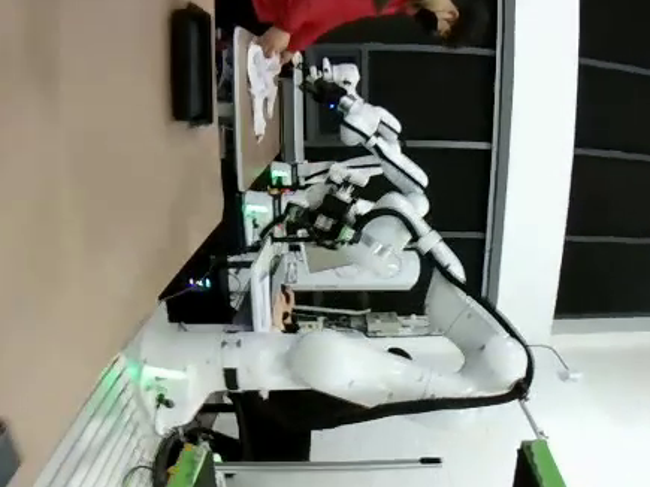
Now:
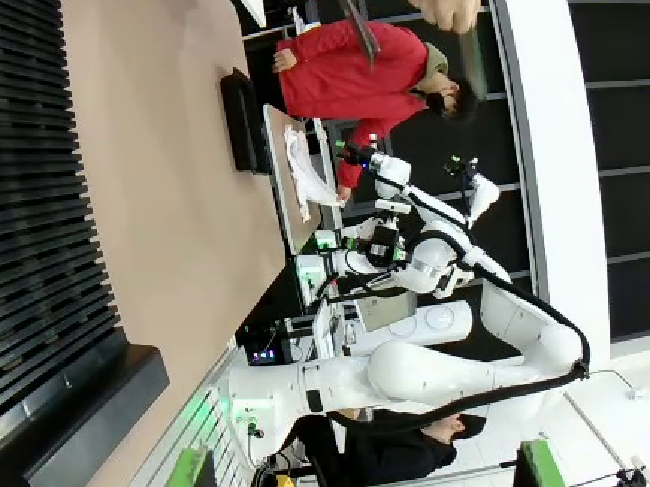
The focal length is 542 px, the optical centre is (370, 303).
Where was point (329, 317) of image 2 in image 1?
[271, 256]
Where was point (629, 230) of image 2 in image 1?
[594, 212]
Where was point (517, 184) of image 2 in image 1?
[489, 144]
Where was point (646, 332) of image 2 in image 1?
[591, 315]
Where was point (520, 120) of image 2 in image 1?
[505, 81]
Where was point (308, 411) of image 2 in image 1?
[224, 387]
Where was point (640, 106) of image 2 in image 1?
[630, 94]
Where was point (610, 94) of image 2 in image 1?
[602, 75]
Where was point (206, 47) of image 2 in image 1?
out of view
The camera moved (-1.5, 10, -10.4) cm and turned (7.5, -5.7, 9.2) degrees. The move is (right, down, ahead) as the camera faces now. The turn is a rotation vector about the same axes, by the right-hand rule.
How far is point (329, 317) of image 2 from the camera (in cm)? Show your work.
Same point in image 1: (271, 256)
Lens distortion: small
Without the rotation = (271, 256) rotated by (-7.5, 5.7, -9.2) degrees = (325, 339)
Disparity in y = 339 - 317 = 22 px
Pixels from centre = 339 - 303 = 36 px
Depth = (focal length · move down - pixels from centre · move ahead) / disparity = (542 · 10 - 36 · (-10.4)) / 22 = (5420 - (-374.4)) / 22 = 5794.4 / 22 = 263.4 cm
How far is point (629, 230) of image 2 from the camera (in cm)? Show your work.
Same point in image 1: (594, 212)
Lens distortion: too large to triangulate
Depth by eye ≈ 499.9 cm
